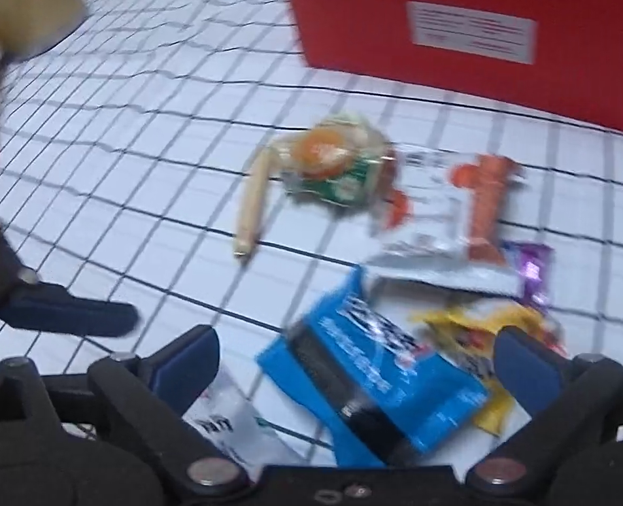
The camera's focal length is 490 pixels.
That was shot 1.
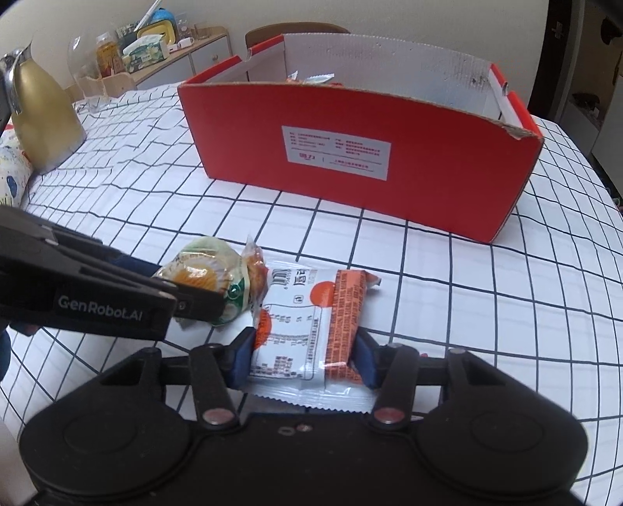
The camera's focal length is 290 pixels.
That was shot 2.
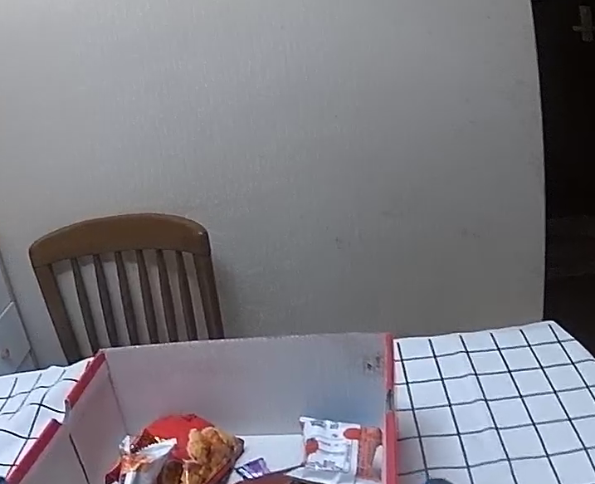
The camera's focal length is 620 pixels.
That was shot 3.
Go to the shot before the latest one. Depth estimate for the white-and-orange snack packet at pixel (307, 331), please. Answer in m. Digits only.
0.130
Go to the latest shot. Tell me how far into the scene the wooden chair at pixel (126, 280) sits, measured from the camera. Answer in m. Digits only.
1.365
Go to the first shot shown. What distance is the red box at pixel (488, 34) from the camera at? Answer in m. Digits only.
0.265
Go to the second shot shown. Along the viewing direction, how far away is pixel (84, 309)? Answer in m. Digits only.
0.073
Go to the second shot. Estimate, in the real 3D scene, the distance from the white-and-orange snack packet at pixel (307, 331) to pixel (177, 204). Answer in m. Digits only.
0.206
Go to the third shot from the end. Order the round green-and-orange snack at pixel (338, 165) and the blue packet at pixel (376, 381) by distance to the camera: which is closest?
blue packet
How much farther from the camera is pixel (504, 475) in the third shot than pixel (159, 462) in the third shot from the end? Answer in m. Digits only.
0.421
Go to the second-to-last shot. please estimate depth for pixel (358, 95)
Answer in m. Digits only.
0.151
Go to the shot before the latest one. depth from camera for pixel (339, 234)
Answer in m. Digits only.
0.224
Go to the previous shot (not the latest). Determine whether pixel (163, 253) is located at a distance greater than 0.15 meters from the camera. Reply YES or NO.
YES
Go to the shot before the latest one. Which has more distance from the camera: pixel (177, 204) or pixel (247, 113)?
pixel (177, 204)
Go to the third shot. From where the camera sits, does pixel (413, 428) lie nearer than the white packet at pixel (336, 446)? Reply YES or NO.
NO
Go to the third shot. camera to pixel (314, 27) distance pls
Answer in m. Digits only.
1.227
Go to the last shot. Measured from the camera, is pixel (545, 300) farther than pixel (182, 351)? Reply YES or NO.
YES
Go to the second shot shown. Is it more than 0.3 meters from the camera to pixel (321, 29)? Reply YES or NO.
YES
